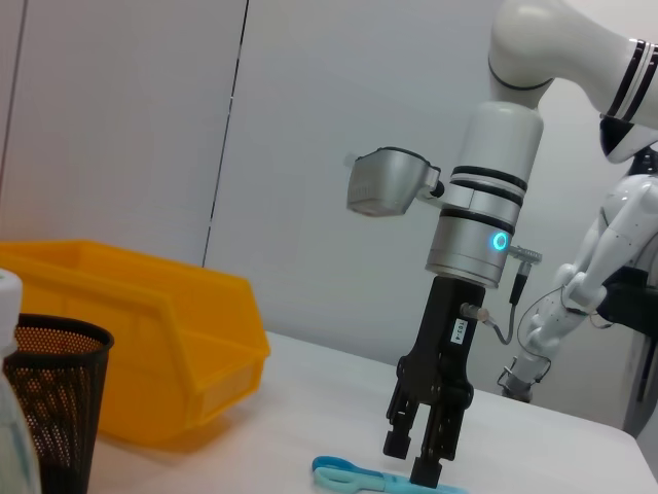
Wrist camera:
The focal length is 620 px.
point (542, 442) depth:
64.3 centimeters
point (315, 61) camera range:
84.3 centimeters
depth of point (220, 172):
87.8 centimeters
